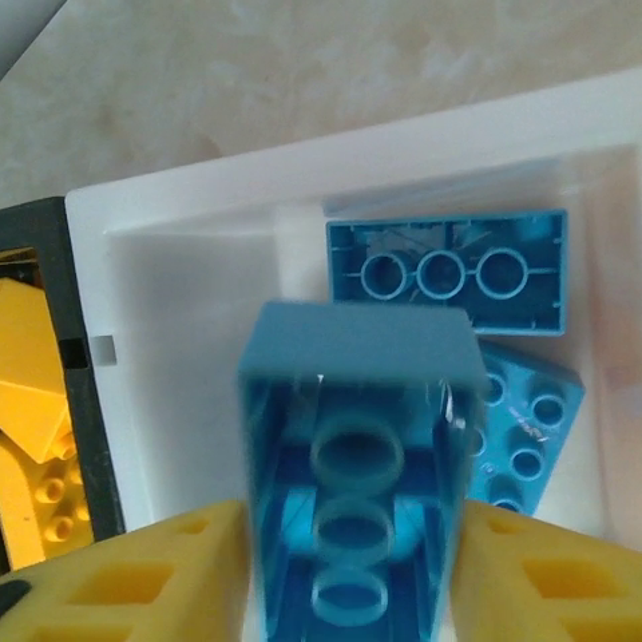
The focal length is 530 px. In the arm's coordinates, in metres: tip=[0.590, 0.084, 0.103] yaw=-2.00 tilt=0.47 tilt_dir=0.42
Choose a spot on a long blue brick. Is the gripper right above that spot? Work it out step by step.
Long blue brick: pixel (359, 403)
Where the gripper would land: (348, 525)
Offset right in the picture ≈ 0.006 m
Offset up in the picture ≈ 0.027 m
Picture right, in the arm's axes = (cos(yaw), sin(yaw)) = (cos(-2.00), sin(-2.00)) = (-0.416, -0.909)
Picture up, in the arm's axes = (-sin(yaw), cos(yaw)) = (0.909, -0.416)
Move = offset right · picture right + offset up · picture up = 0.006 · (-0.416, -0.909) + 0.027 · (0.909, -0.416) = (0.022, -0.017) m
Target = tip + move = (0.590, 0.084) + (0.022, -0.017) = (0.612, 0.067) m
Length of the move = √(0.022² + (-0.017)²) = 0.028 m
Lined up (within 0.02 m)? 0.028 ≥ 0.02, so no
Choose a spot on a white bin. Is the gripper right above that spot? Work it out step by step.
White bin: pixel (186, 228)
Where the gripper would land: (348, 525)
Offset right in the picture ≈ -0.041 m
Offset up in the picture ≈ 0.053 m
Picture right, in the arm's axes = (cos(yaw), sin(yaw)) = (cos(-2.00), sin(-2.00)) = (-0.416, -0.909)
Picture up, in the arm's axes = (-sin(yaw), cos(yaw)) = (0.909, -0.416)
Move = offset right · picture right + offset up · picture up = -0.041 · (-0.416, -0.909) + 0.053 · (0.909, -0.416) = (0.065, 0.015) m
Target = tip + move = (0.590, 0.084) + (0.065, 0.015) = (0.655, 0.099) m
Length of the move = √(0.065² + 0.015²) = 0.067 m
Lined up (within 0.02 m)? 0.067 ≥ 0.02, so no
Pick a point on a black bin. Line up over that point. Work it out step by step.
Black bin: pixel (84, 428)
Where the gripper would land: (348, 525)
Offset right in the picture ≈ -0.068 m
Offset up in the picture ≈ 0.007 m
Picture right, in the arm's axes = (cos(yaw), sin(yaw)) = (cos(-2.00), sin(-2.00)) = (-0.416, -0.909)
Picture up, in the arm's axes = (-sin(yaw), cos(yaw)) = (0.909, -0.416)
Move = offset right · picture right + offset up · picture up = -0.068 · (-0.416, -0.909) + 0.007 · (0.909, -0.416) = (0.035, 0.059) m
Target = tip + move = (0.590, 0.084) + (0.035, 0.059) = (0.625, 0.143) m
Length of the move = √(0.035² + 0.059²) = 0.069 m
Lined up before the move (within 0.02 m)? 0.069 ≥ 0.02, so no
